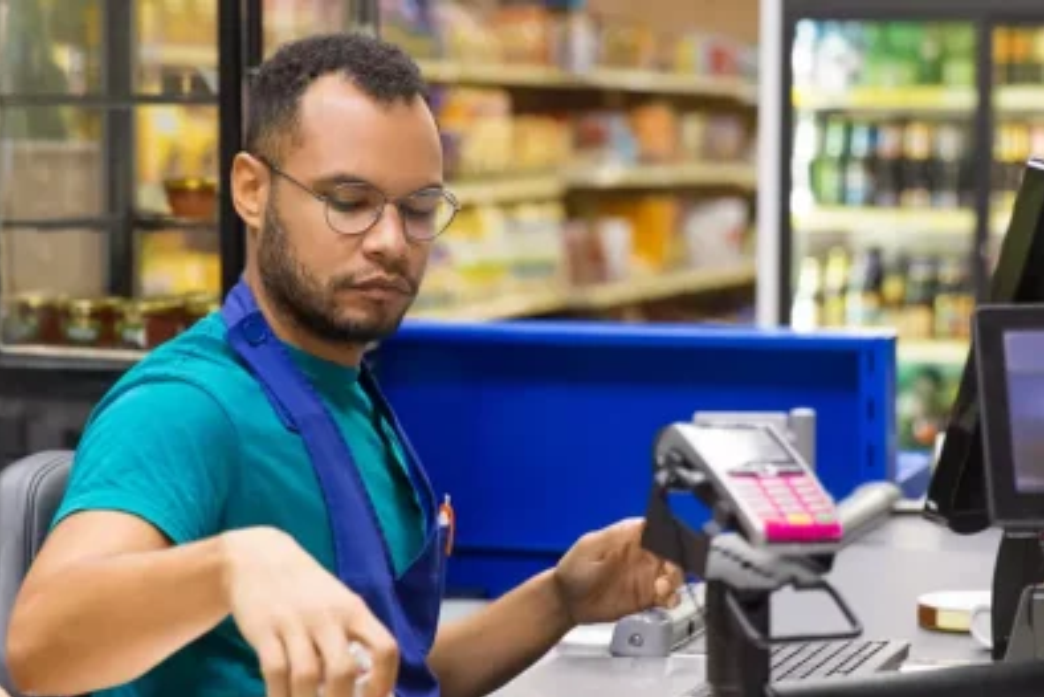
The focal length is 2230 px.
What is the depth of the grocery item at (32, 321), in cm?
525.0
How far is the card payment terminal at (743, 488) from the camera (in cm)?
166.3
